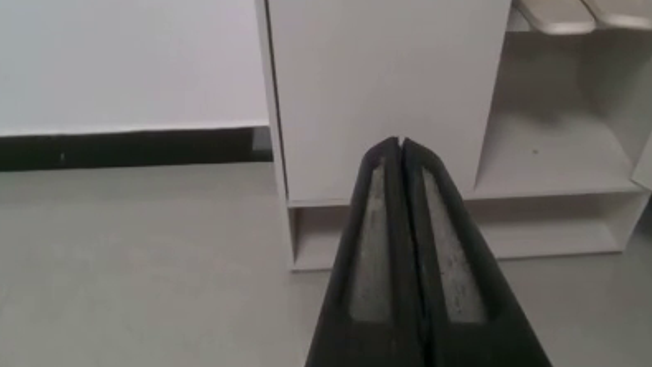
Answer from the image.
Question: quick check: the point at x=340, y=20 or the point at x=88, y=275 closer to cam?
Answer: Pretty sure it's the point at x=340, y=20.

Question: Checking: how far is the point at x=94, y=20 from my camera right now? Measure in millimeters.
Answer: Maybe 852 mm.

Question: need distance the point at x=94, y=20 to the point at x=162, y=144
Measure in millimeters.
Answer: Estimated: 238 mm.

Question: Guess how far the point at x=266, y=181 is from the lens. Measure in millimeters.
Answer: 974 mm from the camera.

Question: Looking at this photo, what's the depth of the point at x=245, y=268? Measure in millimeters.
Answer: Estimated at 852 mm.

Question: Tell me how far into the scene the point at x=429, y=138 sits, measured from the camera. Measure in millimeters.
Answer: Depth: 660 mm.

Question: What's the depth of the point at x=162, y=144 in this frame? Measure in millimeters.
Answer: Close to 993 mm.

